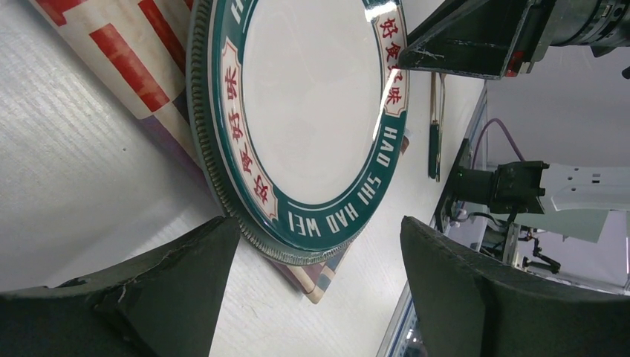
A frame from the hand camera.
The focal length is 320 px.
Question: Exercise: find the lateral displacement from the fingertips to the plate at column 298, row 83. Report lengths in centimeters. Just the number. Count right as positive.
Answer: -1.2

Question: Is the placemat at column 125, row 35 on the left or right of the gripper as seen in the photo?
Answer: left

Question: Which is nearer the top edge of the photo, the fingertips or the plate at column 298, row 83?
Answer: the plate at column 298, row 83

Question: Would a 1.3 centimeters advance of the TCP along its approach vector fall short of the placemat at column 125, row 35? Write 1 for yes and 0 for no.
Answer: 1

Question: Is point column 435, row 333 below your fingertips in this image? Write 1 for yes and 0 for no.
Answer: 1

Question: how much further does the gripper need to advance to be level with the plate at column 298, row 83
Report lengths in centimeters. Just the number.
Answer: 8.5

